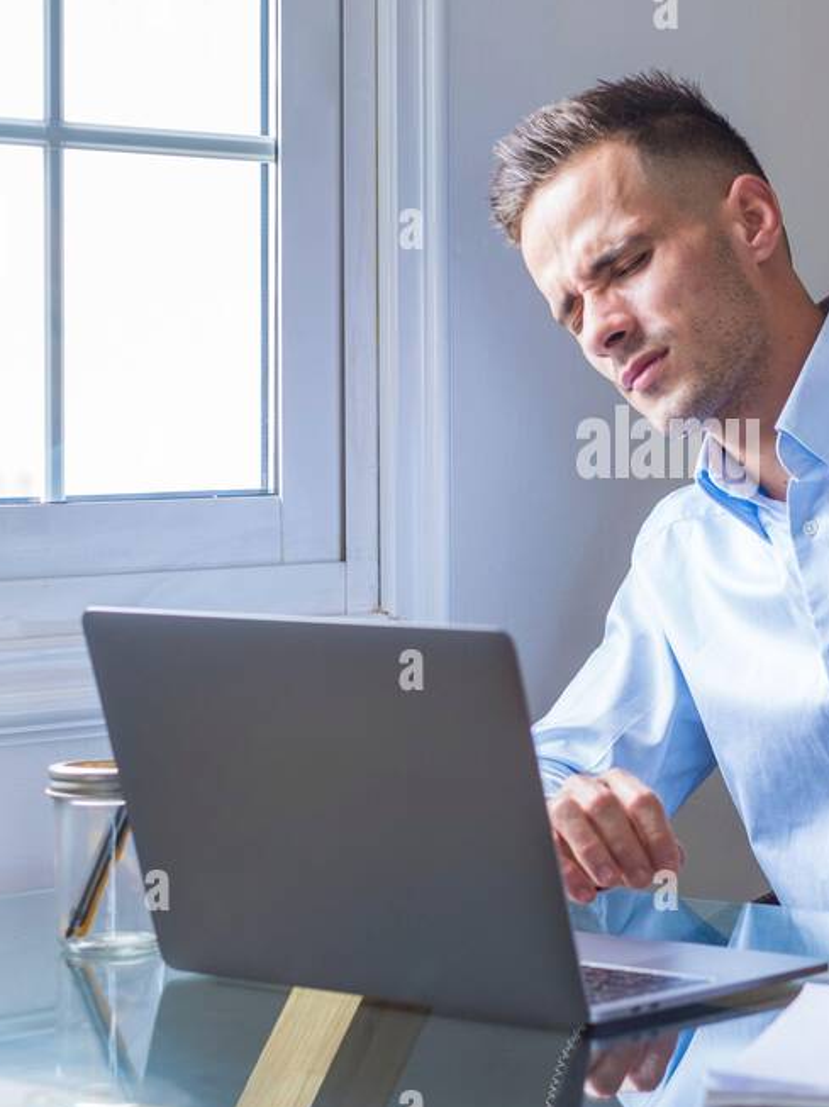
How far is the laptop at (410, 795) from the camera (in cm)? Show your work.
Endpoints: (144, 902), (821, 962)
Real size ~ 36.2 cm
Size in the image = sqrt((821 - 144)**2 + (962 - 902)**2) = 680 px
Focal length ~ 2320 px
Distance from the camera = focal length * real size / size in the image = 2320 * 36.2 / 680 = 123.5 cm
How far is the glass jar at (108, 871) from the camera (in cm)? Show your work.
Endpoints: (68, 760), (112, 959)
Real size ~ 12.7 cm
Size in the image = sqrt((112 - 68)**2 + (959 - 760)**2) = 204 px
Distance from the camera = focal length * real size / size in the image = 2320 * 12.7 / 204 = 144.4 cm
